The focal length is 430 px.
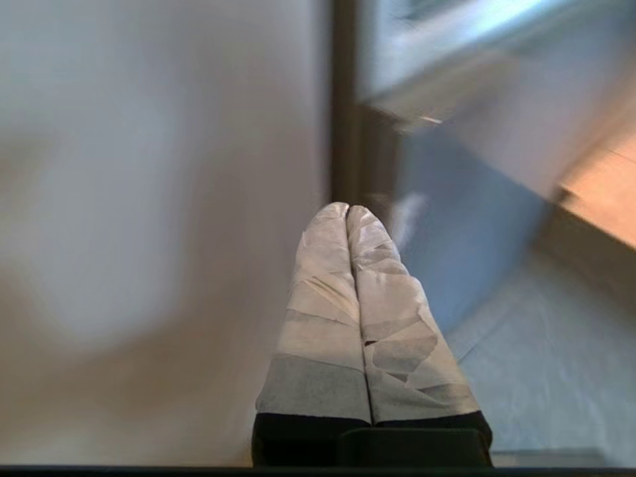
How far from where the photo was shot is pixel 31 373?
339 millimetres

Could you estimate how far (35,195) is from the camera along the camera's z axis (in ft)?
0.874

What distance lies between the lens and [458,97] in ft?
1.434

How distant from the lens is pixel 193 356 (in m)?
0.495

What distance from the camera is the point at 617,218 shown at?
4.391 feet

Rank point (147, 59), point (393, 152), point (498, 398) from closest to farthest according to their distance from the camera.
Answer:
point (147, 59)
point (393, 152)
point (498, 398)

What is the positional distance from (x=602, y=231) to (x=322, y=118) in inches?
48.09

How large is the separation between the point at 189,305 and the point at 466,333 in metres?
0.869

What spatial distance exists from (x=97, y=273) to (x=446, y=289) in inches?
26.23

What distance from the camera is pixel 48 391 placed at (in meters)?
0.362

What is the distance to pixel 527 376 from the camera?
41.10 inches

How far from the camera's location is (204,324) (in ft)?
1.567

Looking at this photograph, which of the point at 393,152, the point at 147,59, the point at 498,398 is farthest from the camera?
the point at 498,398

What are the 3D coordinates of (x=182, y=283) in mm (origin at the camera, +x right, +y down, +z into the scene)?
(-132, 44, 414)

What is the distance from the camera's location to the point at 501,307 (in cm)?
116.1

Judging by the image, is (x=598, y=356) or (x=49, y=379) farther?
(x=598, y=356)

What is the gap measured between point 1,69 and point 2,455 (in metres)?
0.332

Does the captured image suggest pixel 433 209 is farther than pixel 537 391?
No

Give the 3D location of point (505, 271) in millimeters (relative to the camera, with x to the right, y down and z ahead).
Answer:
(501, 90, 1158)

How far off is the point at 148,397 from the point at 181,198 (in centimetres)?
25.5

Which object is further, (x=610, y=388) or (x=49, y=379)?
(x=610, y=388)

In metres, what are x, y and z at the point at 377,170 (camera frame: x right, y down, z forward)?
(0.063, -0.072, 0.459)

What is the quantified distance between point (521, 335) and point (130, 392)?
984 millimetres
